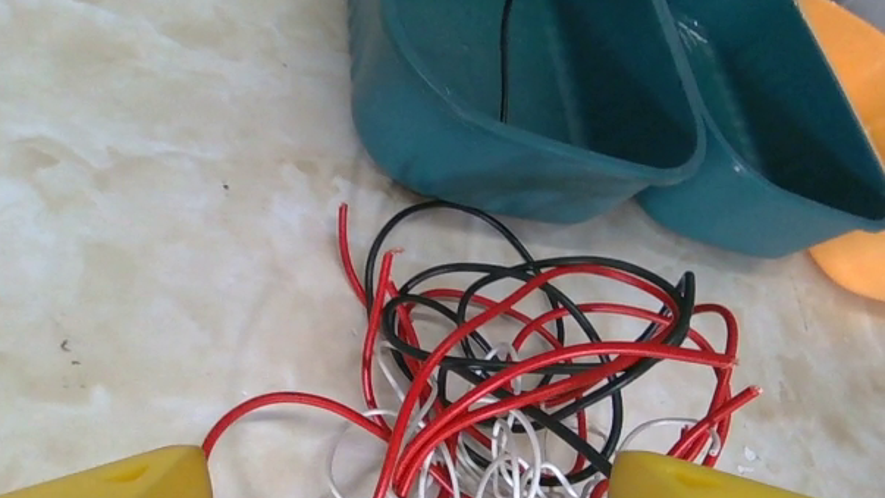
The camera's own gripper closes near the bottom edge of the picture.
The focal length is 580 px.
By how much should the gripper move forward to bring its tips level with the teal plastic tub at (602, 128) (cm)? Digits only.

25.0

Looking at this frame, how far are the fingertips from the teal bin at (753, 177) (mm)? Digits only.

251

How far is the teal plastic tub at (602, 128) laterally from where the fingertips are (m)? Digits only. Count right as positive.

+0.106

